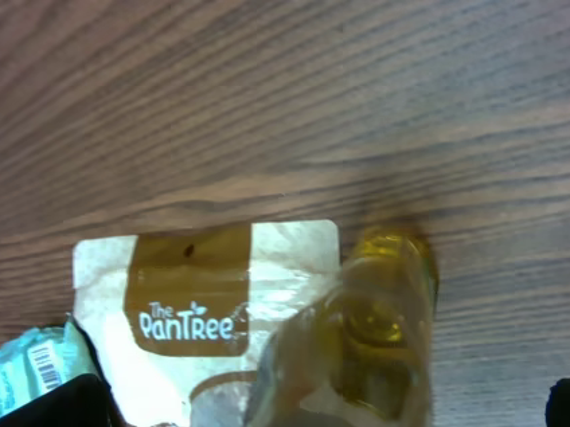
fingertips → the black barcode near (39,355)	22.5 cm
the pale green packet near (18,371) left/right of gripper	left
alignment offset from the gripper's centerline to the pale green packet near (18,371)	18.1 cm to the left; 9.7 cm down
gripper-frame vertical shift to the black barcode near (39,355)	8.8 cm down
